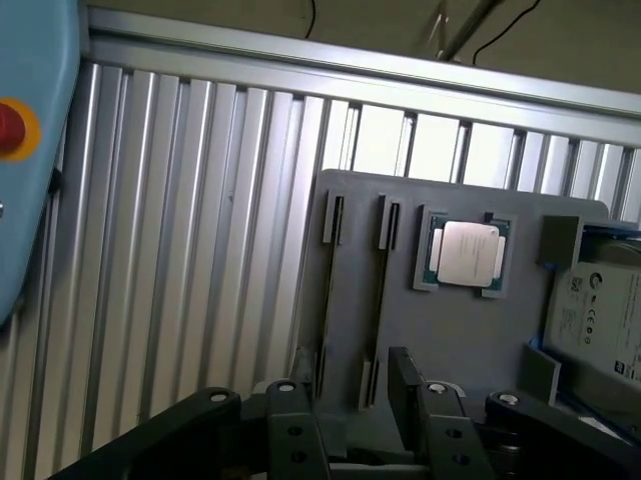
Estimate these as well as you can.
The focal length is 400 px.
The distance between the camera and the ram at pixel column 380, row 301 comes out to 27 cm.
Comparing the grey holder at pixel column 451, row 340 and the hard drive at pixel column 601, row 319, the smaller distance from the camera belongs to the hard drive.
Relative to the camera, point column 27, row 365 sits at a depth of 29 cm.
Seen from the camera, the silver processor at pixel column 466, row 252 lies at a depth of 26 cm.
